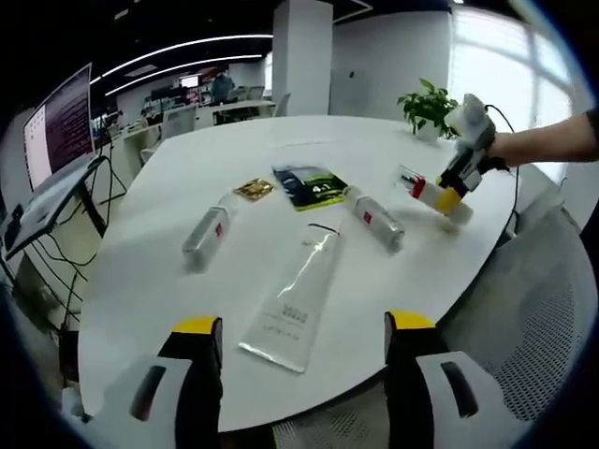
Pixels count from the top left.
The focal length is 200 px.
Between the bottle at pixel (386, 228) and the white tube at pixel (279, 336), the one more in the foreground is the white tube.
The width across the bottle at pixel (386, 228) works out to 3.6 cm.
